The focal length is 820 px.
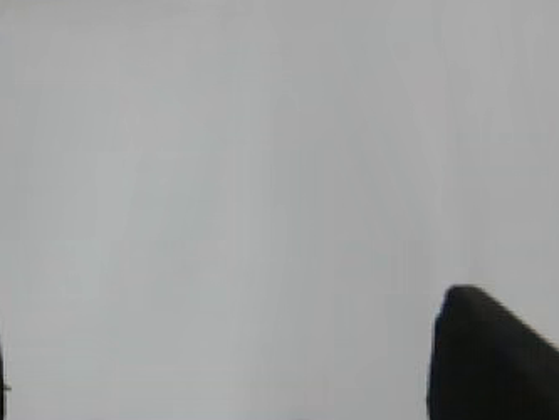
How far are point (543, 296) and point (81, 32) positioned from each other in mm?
219

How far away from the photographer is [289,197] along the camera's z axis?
1.021 ft

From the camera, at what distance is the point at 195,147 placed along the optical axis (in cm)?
32.3

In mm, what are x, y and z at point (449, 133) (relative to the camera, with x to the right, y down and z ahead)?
(68, -31, 334)

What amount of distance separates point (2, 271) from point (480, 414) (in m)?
0.217

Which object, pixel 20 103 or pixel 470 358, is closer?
pixel 470 358

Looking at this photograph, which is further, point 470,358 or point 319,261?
point 319,261

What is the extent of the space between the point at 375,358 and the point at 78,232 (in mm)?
114

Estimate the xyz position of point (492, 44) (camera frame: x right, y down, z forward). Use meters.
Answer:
(0.093, -0.073, 0.366)

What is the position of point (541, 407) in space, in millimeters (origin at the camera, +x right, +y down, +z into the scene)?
(28, 21, 90)

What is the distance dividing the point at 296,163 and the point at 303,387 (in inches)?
3.62

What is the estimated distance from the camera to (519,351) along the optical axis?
3.97 inches

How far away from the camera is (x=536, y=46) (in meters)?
0.367

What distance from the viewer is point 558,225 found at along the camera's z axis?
310 mm

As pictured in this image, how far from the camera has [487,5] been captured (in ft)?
1.252

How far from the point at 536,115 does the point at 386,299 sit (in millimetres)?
112

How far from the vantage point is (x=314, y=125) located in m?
0.333

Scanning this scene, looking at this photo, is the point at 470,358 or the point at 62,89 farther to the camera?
the point at 62,89

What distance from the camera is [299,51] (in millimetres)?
358

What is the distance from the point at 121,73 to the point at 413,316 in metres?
0.159

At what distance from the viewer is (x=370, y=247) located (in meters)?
0.299
